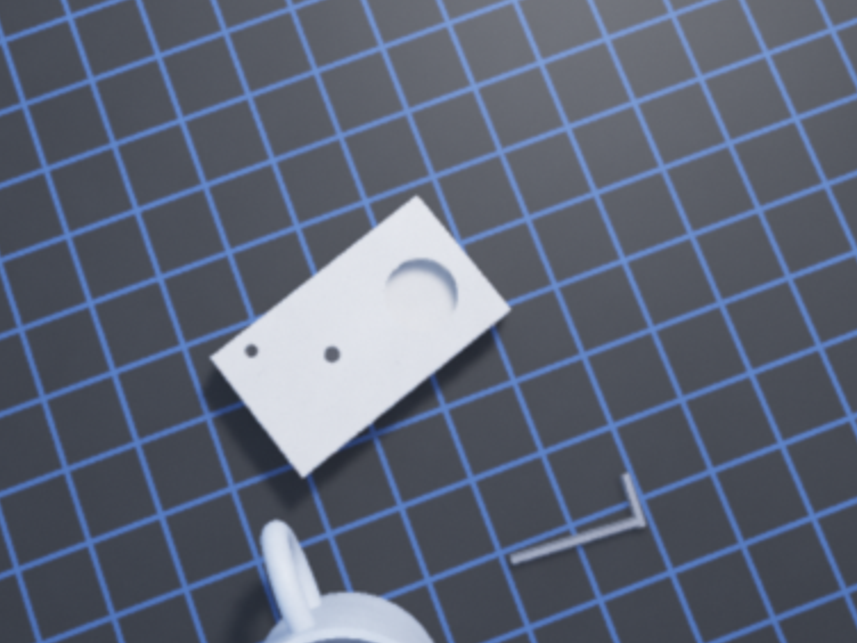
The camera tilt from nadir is 6 degrees.
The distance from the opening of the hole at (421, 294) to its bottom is 0.7 centimetres.
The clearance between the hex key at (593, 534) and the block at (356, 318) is 7.7 centimetres.
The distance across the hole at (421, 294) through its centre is 3.0 centimetres.
